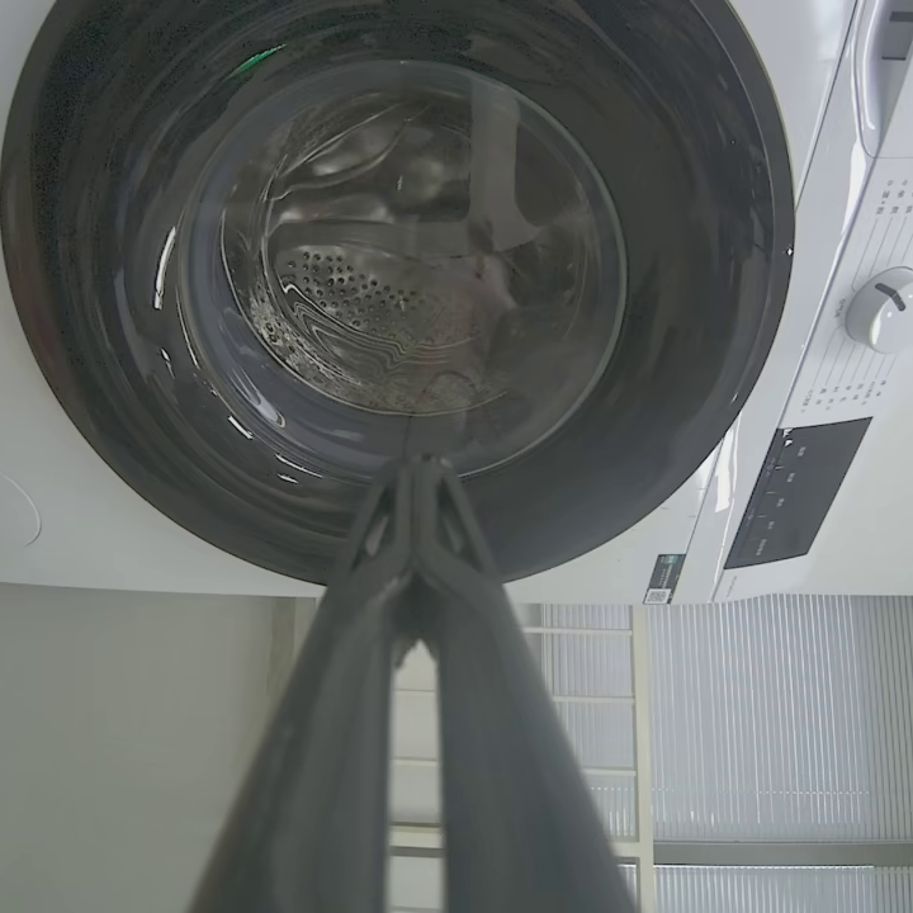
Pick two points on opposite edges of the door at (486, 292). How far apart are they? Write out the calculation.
Physical size ~ 49.0 cm
Edges: (12, 292), (786, 292)
Size in the image = 786 - 12 = 774 px
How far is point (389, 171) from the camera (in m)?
0.424
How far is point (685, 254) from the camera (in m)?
0.379
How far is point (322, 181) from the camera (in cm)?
43.3
